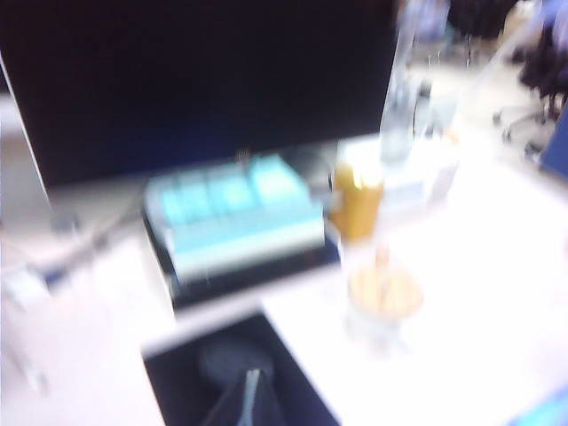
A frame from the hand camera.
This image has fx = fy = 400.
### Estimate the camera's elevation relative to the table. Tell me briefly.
It's 478 mm up.

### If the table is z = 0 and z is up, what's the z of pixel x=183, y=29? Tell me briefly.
It's 371 mm up.

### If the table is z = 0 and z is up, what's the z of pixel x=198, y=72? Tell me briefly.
Its height is 321 mm.

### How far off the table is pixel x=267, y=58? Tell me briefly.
It's 331 mm up.

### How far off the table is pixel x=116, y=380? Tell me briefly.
It's 0 mm up.

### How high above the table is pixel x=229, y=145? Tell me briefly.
Its height is 210 mm.

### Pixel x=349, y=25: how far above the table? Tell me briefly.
It's 369 mm up.

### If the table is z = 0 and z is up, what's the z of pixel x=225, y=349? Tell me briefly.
Its height is 37 mm.

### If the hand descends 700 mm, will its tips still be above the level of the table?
No.

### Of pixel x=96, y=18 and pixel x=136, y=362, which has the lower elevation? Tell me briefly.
It's pixel x=136, y=362.

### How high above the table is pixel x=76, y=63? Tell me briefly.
It's 341 mm up.

